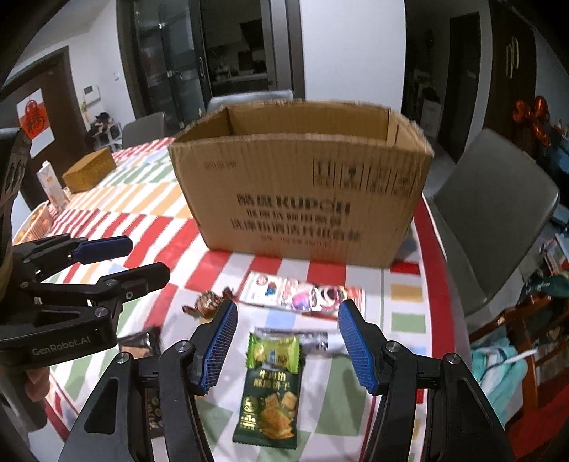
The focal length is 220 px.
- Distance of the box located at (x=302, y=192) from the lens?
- Close to 0.180 m.
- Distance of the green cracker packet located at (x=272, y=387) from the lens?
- Close to 0.155 m.
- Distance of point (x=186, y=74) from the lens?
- Close to 1.185 m.
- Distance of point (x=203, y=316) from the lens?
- Close to 0.215 m.
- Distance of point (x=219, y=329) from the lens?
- Close to 0.093 m.
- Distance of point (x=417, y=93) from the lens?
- Close to 2.378 m.
